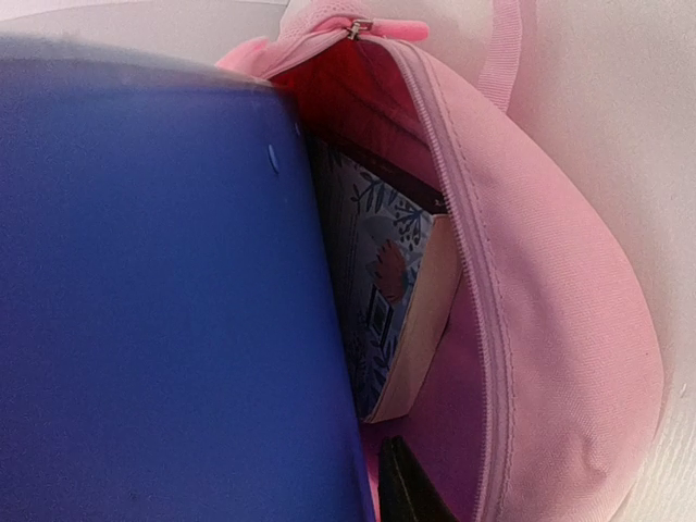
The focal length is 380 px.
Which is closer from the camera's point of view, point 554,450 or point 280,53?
point 554,450

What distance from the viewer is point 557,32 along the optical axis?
119mm

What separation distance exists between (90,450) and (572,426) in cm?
9.8

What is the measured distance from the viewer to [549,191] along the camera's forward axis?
0.090 meters

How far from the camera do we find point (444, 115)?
0.311 ft

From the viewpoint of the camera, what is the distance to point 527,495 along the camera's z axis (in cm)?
7.2

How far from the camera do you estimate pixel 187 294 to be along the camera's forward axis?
0.067 meters

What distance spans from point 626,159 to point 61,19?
739 millimetres

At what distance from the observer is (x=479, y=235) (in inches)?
3.47

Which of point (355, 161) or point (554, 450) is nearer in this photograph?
point (554, 450)

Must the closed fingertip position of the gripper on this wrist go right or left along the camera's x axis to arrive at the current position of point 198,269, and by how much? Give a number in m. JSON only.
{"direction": "left", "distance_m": 0.031}

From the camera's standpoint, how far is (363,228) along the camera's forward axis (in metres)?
0.153

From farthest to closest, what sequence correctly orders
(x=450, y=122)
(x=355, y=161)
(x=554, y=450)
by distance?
(x=355, y=161) > (x=450, y=122) > (x=554, y=450)

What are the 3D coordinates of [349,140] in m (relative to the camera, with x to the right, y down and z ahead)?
(0.004, -0.057, 0.171)

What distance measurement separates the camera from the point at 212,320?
0.072 m

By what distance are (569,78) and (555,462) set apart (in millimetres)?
138

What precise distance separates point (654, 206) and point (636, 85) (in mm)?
43

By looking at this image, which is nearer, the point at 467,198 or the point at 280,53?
the point at 467,198

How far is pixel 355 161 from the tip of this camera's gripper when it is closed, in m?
0.110

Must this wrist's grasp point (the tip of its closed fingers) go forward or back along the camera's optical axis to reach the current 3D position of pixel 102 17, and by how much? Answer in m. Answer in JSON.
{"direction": "forward", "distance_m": 0.346}

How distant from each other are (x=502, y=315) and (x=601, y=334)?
29 mm

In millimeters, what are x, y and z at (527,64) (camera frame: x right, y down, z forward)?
(84, -89, 138)

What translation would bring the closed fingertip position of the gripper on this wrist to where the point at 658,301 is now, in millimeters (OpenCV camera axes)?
(108, -37, 3)

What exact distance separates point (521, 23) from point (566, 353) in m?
0.147

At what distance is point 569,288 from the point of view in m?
0.082

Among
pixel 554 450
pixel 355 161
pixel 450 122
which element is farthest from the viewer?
pixel 355 161

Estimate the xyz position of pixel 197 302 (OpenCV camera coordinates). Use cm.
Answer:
(-2.8, 0.8, 6.9)
